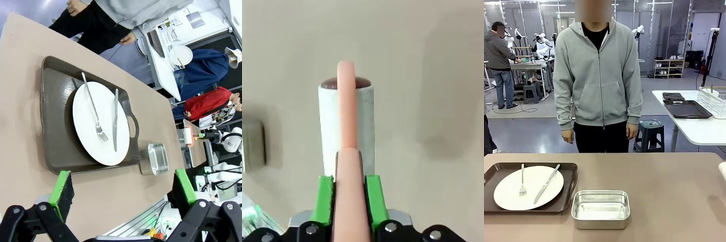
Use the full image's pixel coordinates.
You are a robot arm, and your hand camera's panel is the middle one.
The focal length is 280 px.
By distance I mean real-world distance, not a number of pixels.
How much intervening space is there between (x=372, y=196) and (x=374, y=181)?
12 millimetres

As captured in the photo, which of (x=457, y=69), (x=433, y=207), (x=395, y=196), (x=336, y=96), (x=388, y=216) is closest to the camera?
(x=388, y=216)

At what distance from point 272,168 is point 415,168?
0.37 metres

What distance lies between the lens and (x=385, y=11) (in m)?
0.32

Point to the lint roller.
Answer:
[331, 130]

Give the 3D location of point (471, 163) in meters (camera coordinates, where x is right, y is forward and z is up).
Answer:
(0.109, 0.268, -0.042)

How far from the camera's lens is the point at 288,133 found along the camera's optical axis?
20.17 inches

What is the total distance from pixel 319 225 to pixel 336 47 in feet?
1.05

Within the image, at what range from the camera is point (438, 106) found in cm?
29.0

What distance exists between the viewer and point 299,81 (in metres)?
0.47

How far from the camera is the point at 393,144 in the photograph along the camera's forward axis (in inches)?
13.30

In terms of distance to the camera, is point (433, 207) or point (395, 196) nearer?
point (433, 207)

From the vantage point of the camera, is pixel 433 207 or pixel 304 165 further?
pixel 304 165

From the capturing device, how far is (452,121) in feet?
0.92

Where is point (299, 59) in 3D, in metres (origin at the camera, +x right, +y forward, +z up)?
(-0.107, 0.462, 0.103)

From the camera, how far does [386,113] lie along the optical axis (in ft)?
1.12

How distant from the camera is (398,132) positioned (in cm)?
33.1

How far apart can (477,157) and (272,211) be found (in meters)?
0.50
